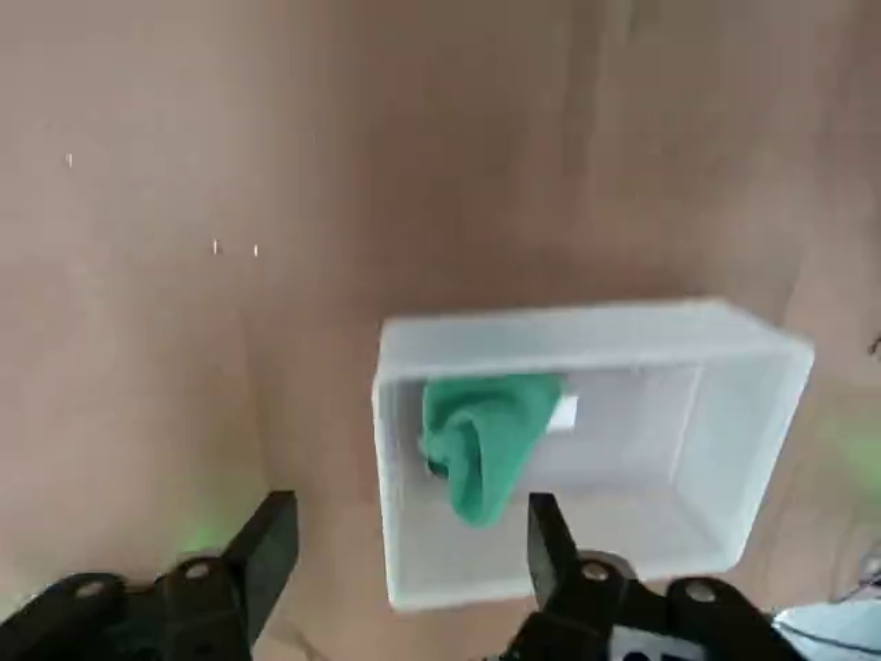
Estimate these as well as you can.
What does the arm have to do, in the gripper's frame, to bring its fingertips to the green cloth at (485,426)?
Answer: 0.038 m to the right, 0.056 m down, 0.274 m forward
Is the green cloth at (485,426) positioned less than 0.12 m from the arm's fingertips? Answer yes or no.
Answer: no
